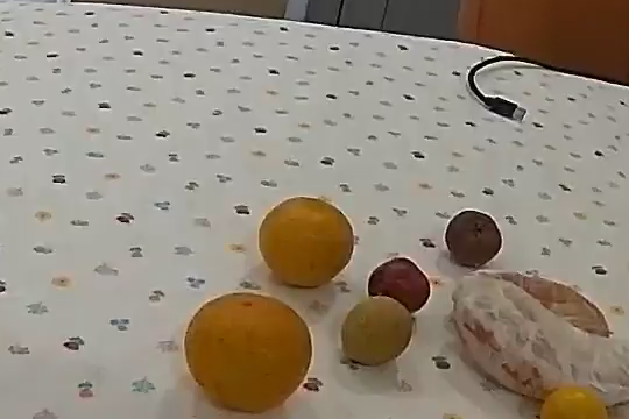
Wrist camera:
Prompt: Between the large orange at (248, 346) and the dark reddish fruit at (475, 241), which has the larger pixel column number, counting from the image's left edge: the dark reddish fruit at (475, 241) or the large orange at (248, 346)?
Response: the dark reddish fruit

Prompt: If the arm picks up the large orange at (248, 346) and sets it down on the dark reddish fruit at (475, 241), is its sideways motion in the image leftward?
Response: no

